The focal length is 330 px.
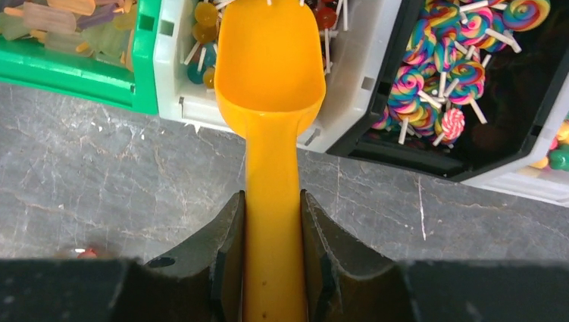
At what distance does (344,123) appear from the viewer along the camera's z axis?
20.6 cm

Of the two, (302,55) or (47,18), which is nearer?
(302,55)

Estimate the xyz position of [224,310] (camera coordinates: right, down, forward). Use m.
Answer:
(-0.013, 0.033, 0.071)

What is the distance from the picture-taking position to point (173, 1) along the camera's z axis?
0.517 ft

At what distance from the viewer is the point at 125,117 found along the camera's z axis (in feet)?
0.80

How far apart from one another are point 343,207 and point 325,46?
142 millimetres

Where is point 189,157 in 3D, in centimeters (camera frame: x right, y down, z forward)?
(-7.6, -0.3, 26.2)

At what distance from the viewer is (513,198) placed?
324mm

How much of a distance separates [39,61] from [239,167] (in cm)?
15.0

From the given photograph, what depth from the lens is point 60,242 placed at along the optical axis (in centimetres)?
26.8

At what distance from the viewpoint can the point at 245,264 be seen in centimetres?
11.7

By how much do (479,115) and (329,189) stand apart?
12.8 cm

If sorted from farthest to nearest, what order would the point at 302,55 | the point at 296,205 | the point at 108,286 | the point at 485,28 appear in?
the point at 485,28 > the point at 302,55 > the point at 296,205 > the point at 108,286

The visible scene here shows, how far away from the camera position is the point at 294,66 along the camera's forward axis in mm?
152

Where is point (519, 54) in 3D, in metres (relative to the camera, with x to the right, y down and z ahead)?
(0.164, -0.074, 0.230)

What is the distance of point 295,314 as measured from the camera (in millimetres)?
109

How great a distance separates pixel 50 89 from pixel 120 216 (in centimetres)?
11.3

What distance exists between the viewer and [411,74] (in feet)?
0.78

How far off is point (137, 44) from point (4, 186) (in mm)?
184

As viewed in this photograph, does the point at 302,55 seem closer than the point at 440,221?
Yes

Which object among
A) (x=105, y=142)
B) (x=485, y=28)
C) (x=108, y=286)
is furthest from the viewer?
(x=105, y=142)

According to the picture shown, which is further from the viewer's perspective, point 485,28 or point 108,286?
point 485,28

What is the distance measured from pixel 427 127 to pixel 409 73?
0.05 metres
